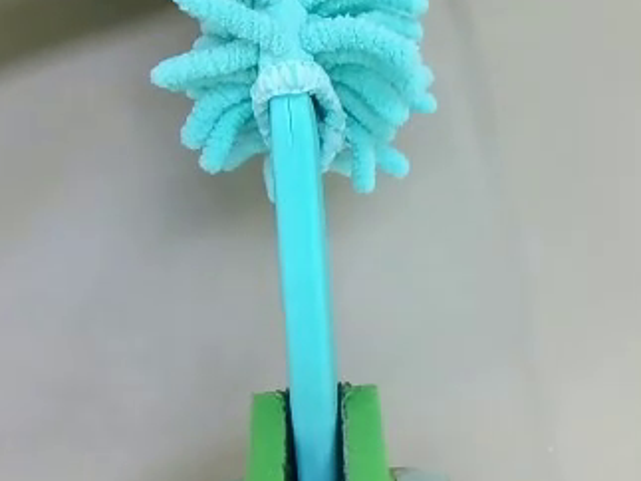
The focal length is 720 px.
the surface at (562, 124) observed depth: 0.31 metres
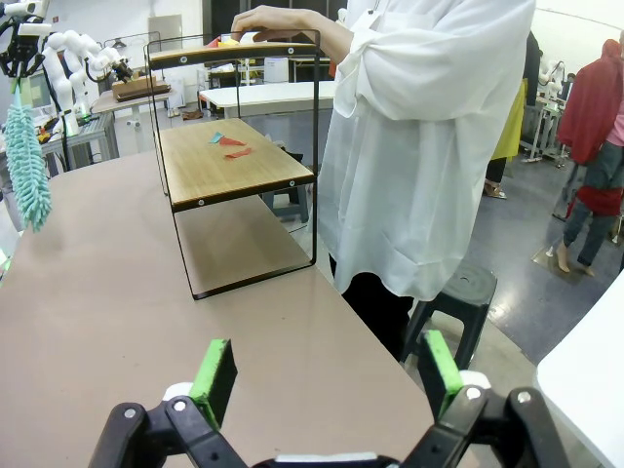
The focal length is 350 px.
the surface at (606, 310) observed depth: 0.48 metres
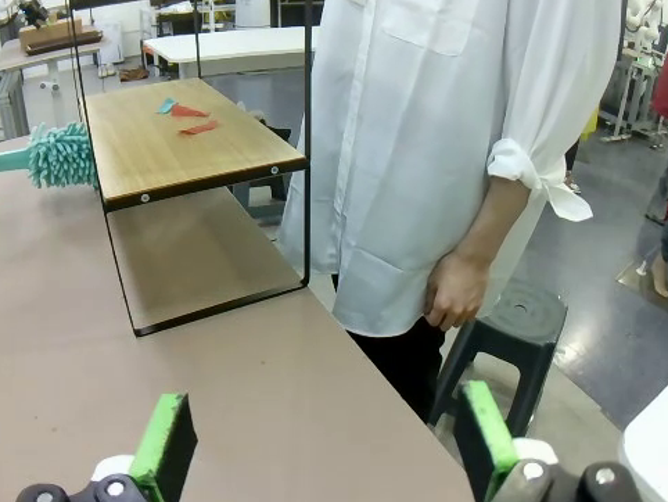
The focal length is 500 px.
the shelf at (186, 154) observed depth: 0.50 metres
